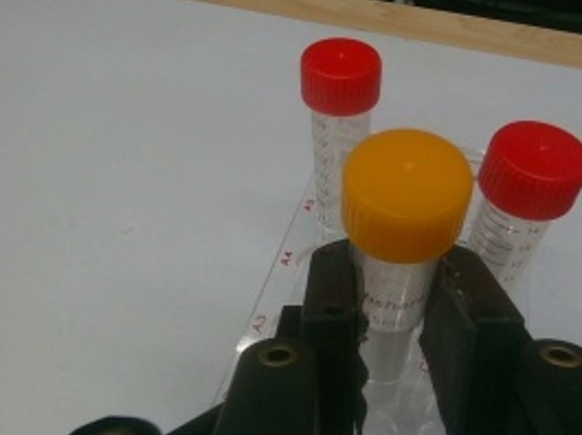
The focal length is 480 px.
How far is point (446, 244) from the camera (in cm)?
6.4
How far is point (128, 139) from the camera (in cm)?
29.2
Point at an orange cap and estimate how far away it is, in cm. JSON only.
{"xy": [407, 179], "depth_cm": 6.0}
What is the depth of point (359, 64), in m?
0.12
